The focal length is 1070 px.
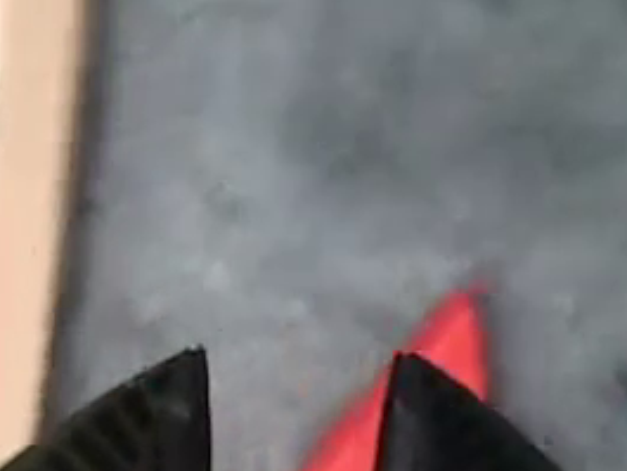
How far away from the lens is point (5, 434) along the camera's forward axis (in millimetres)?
151

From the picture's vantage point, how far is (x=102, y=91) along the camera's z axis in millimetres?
141

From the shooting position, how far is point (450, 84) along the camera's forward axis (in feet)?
0.464

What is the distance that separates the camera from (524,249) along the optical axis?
0.493 ft

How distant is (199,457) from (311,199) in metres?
0.044

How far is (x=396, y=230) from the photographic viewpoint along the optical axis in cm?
14.9

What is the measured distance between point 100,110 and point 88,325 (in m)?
0.032

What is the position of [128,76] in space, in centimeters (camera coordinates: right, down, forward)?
(-2.4, -2.1, 14.0)

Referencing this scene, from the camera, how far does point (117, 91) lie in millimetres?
141

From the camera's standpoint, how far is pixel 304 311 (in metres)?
0.154

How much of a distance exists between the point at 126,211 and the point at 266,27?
32 millimetres

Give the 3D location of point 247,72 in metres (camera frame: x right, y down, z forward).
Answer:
(-0.009, -0.022, 0.141)

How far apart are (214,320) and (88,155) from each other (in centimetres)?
3.0

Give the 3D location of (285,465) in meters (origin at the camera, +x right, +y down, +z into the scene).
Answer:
(-0.004, 0.035, 0.163)

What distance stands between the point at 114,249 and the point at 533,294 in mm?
59

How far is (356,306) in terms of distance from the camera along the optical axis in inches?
6.05

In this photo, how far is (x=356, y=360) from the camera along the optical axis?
0.157 m

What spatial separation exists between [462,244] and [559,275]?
0.014m
